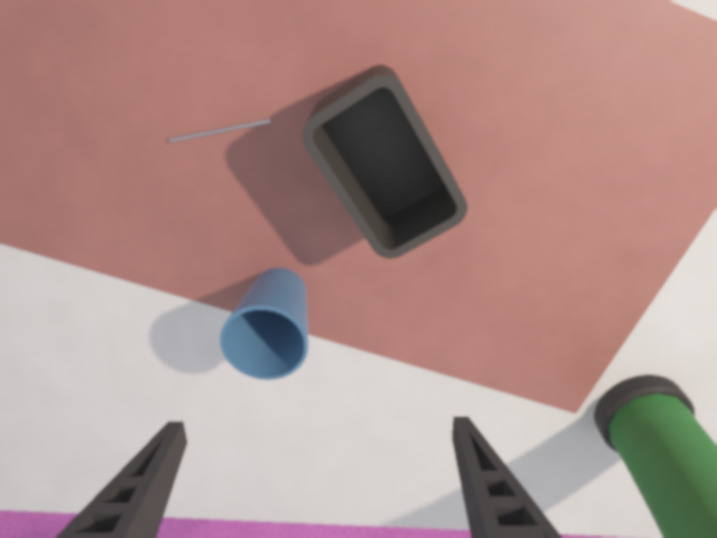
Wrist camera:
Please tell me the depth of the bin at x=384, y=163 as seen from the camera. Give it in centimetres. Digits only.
42.5
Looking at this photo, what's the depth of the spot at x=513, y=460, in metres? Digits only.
0.571
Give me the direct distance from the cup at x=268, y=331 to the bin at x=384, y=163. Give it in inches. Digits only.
6.9
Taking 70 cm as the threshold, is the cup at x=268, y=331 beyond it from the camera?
Nope.
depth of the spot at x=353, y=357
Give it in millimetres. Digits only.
515
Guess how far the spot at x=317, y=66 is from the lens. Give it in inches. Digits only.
15.6
